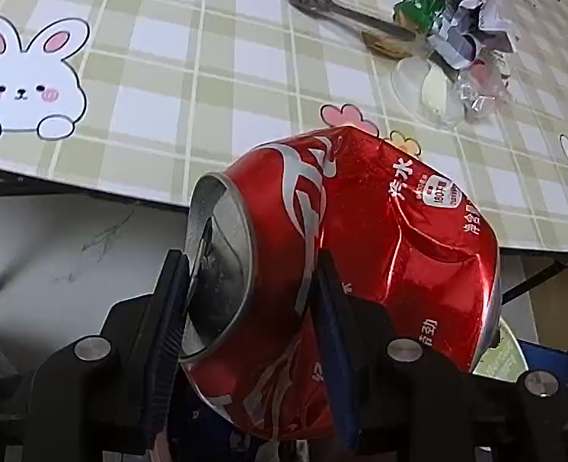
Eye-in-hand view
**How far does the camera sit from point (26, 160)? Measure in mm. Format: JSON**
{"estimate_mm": 198}

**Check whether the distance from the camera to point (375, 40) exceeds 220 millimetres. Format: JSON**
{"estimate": true}

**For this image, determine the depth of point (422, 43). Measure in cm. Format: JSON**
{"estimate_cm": 32.5}

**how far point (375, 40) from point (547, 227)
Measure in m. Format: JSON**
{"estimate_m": 0.203}

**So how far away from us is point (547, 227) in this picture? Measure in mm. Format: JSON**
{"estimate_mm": 334}

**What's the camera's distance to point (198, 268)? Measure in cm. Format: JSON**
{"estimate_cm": 11.6}

